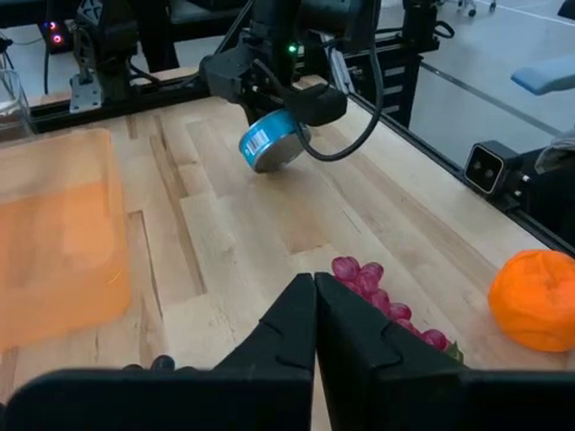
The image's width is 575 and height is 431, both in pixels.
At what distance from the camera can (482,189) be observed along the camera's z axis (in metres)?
0.43

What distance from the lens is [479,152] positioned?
0.42 metres

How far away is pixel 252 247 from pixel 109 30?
1.354ft

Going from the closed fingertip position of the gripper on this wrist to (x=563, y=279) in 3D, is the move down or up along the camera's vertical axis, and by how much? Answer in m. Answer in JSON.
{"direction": "down", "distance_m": 0.026}

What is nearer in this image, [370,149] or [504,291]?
[504,291]

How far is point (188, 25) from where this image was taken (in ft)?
3.04

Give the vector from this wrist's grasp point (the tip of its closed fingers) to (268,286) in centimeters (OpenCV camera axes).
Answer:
(-2.5, 4.6, 24.8)

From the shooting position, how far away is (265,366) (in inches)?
2.27

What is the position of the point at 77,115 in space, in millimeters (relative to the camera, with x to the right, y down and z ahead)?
(-346, -164, 628)

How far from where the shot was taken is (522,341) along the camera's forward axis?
0.29 metres

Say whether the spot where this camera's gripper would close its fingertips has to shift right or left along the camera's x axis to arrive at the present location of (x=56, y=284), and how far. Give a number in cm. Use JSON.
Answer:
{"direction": "left", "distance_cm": 18.5}

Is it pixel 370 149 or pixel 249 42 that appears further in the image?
pixel 370 149

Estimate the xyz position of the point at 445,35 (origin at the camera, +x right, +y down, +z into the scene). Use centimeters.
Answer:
(33.5, -38.4, 83.1)

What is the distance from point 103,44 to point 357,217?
1.491ft

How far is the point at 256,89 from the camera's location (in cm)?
41.2

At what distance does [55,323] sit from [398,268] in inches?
12.01

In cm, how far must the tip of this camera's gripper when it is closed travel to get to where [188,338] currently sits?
24.3

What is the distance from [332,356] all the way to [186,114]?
624mm

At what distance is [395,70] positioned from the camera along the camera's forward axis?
80.8 cm

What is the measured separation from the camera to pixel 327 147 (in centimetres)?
54.1

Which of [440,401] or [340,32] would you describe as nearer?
[440,401]

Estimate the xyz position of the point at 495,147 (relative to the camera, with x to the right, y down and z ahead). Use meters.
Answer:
(0.220, -0.072, 0.415)

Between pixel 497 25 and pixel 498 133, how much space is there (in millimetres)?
2092

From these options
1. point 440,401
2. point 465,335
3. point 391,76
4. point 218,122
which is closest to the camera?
point 440,401

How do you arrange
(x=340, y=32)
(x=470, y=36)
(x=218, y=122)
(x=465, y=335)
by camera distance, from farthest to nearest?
(x=470, y=36) > (x=218, y=122) > (x=340, y=32) > (x=465, y=335)

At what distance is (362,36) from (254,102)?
0.458ft

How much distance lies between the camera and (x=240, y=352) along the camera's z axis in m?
0.06
